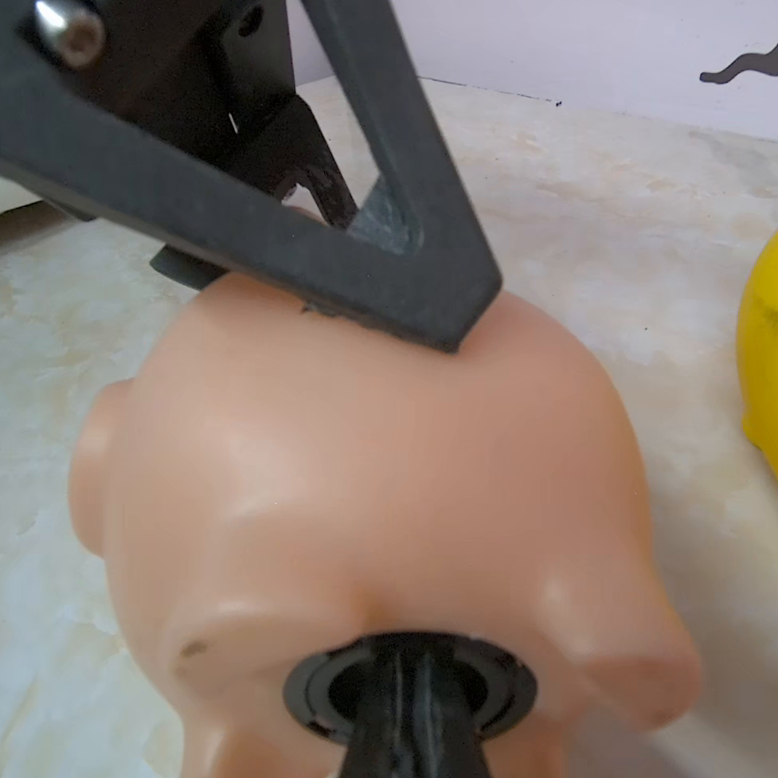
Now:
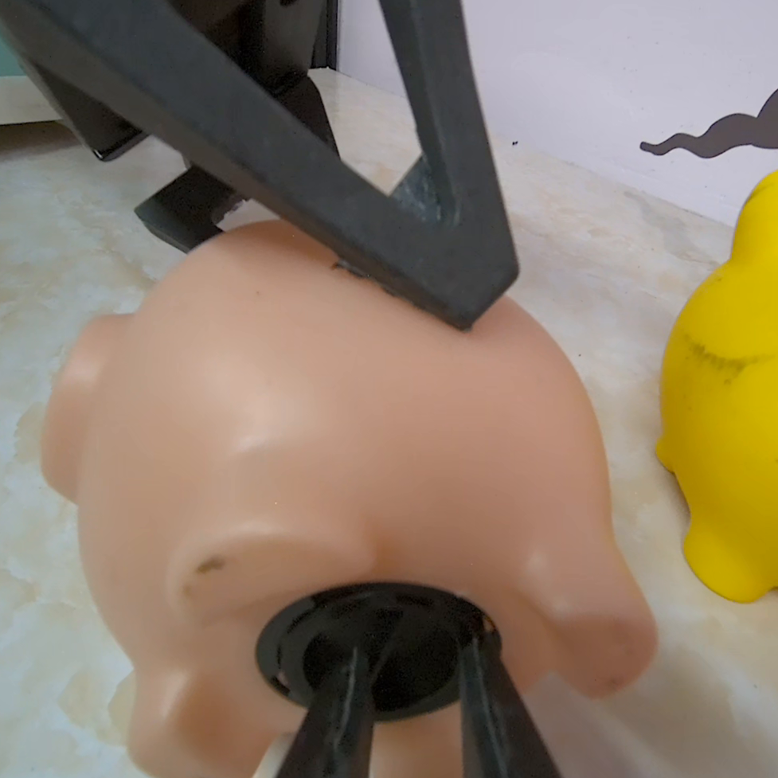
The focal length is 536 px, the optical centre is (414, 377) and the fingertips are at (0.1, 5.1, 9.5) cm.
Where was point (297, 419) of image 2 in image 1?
[273, 483]
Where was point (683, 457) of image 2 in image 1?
[770, 438]
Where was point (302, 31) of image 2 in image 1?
[276, 53]
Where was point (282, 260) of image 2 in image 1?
[253, 311]
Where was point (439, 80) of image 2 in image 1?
[378, 94]
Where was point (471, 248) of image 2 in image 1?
[442, 268]
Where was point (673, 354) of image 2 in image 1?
[746, 321]
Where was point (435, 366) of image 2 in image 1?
[420, 399]
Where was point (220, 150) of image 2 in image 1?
[154, 224]
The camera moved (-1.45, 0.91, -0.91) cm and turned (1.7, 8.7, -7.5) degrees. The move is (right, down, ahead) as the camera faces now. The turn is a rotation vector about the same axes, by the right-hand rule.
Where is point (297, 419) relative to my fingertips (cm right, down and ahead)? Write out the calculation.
Match in image 1: (273, 483)
Lens distortion: small
Without the rotation = (273, 483) rotated by (-1.7, -8.7, 7.5) degrees = (166, 480)
Disparity in x = 166 - 297 = -131 px
Pixels from centre = 166 - 414 = -248 px
Depth = (focal length * move right - pixels from centre * move ahead) / disparity = (536 * (-1.45) - (-248) * (-0.91)) / (-131) = (-777.2 - 225.68) / (-131) = -1002.88 / (-131) = 7.7 cm
Right of the camera = (x - centre x) * depth / focal length = (297 - 414) * 7.7 / 536 = -1.7 cm
Down from the camera = (y - centre y) * depth / focal length = (419 - 377) * 7.7 / 536 = 0.6 cm
From the fingertips = (right, down, depth) - fingertips = (-1.7, 0.6, 7.7) - (0.1, 5.1, 9.5) = (-1.8, -4.5, -1.8) cm
Between the fingers? no
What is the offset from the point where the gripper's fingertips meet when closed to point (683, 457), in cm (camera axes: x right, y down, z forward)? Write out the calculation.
Match in image 1: (770, 438)
Lens distortion: small
Without the rotation = (770, 438) rotated by (-1.7, -8.7, 7.5) degrees = (653, 486)
Disparity in x = 653 - 683 = -30 px
Pixels from centre = 653 - 414 = 239 px
Depth = (focal length * move right - pixels from centre * move ahead) / disparity = (536 * (-1.45) - 239 * (-0.91)) / (-30) = (-777.2 - (-217.49)) / (-30) = -559.71 / (-30) = 18.7 cm
Right of the camera ≈ 9.4 cm
Down from the camera ≈ 2.6 cm
From the fingertips = (right, down, depth) - fingertips = (9.4, 2.6, 18.7) - (0.1, 5.1, 9.5) = (9.3, -2.5, 9.2) cm
Between the fingers? no
